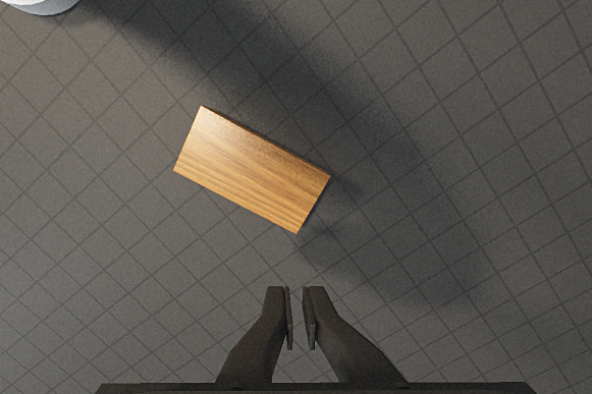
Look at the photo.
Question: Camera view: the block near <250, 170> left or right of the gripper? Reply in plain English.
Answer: Relative to the gripper, the block near <250, 170> is on the left.

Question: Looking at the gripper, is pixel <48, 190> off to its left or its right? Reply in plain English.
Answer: The lateral correction needed for pixel <48, 190> is to the left.

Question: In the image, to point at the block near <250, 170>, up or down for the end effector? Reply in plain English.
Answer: In the wrist camera image, pointing straight at the block near <250, 170> requires the gripper to move up.

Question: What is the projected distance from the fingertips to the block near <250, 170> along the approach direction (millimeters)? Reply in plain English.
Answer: Ignoring sideways offset, the block near <250, 170> is ahead of the fingertips along the gripper's pointing direction by 99 millimetres.

